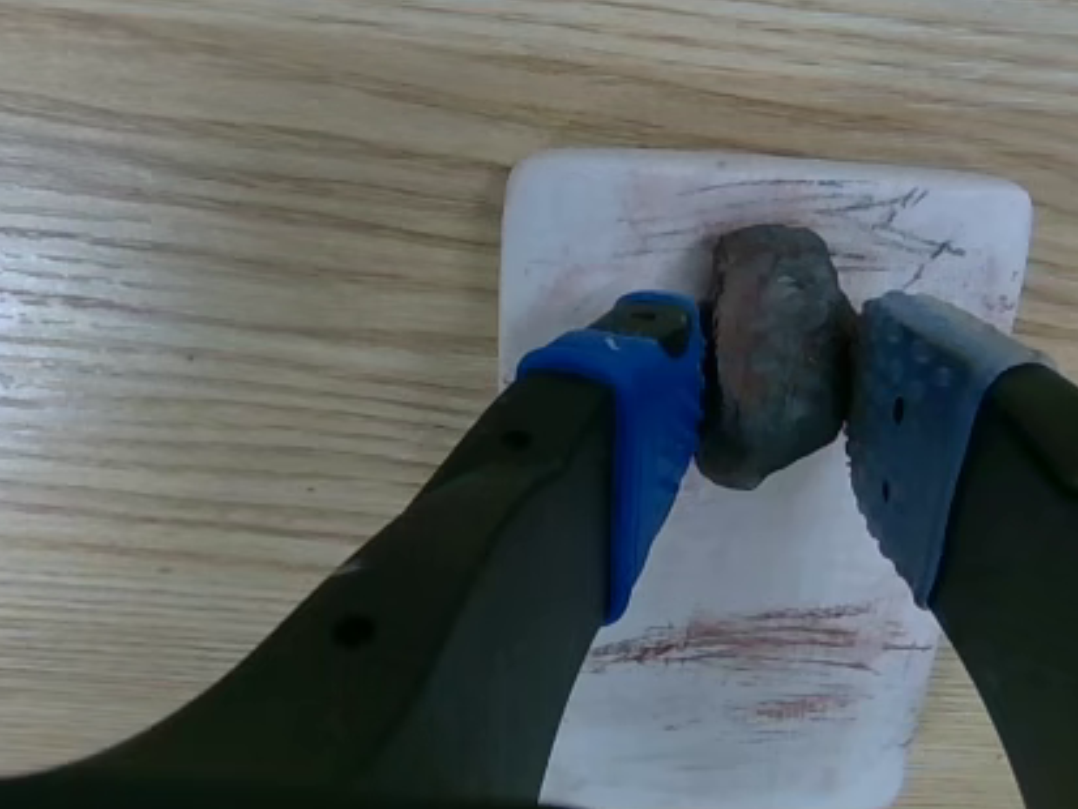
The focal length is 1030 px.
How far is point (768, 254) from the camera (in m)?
0.129
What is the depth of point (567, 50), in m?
0.116
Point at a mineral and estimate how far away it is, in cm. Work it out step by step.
Pixel: (771, 335)
Edges: (710, 354), (850, 363)
Size in pixels = sqrt((850 - 710)^2 + (363 - 354)^2) = 140 px
True size ≈ 1.8 cm
Distance = focal length * true size / size in pixels = 1030 * 1.8 / 140 = 13.2 cm
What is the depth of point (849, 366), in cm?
13.5
